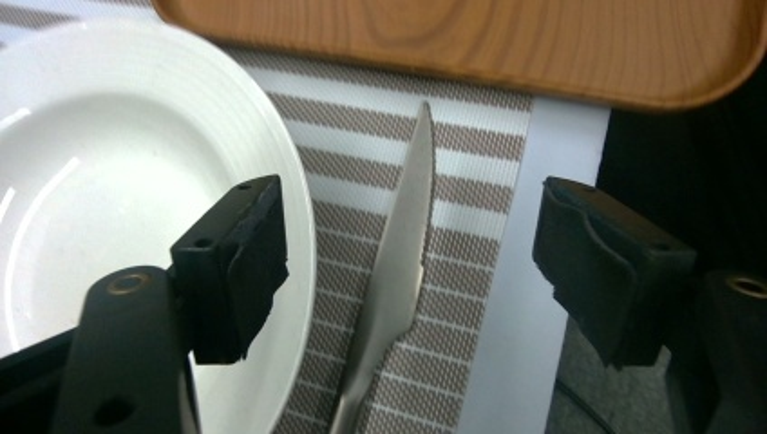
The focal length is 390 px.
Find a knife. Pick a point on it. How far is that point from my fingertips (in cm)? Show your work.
Where the fingertips would meet: at (418, 224), depth ≈ 11.2 cm
Knife: at (398, 263), depth ≈ 16.3 cm
Ahead = object depth - fingertip depth = 16.3 - 11.2 = 5.1 cm
Right of the fingertips ≈ -0.4 cm
Down from the fingertips ≈ 1.7 cm
Distance = sqrt(ahead^2 + right^2 + down^2) = sqrt(5.1^2 + (-0.4)^2 + 1.7^2) = 5.4 cm
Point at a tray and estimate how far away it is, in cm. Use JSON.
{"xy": [471, 37], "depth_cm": 17.3}
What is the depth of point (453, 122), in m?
0.170
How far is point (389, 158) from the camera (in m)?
0.172
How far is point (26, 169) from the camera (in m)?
0.182
